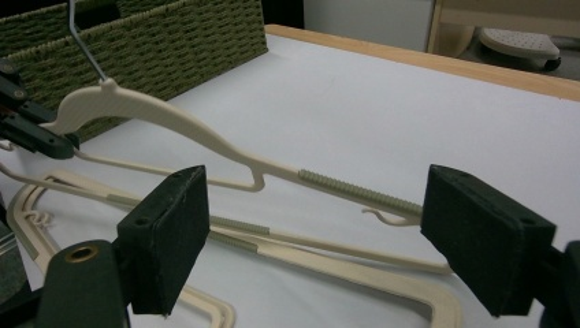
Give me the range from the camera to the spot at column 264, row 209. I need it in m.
0.266

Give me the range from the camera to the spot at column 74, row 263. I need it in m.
0.060

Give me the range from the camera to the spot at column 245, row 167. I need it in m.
0.312

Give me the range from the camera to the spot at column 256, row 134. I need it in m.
0.354

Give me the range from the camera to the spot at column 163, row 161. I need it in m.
0.337

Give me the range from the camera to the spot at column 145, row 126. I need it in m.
0.401

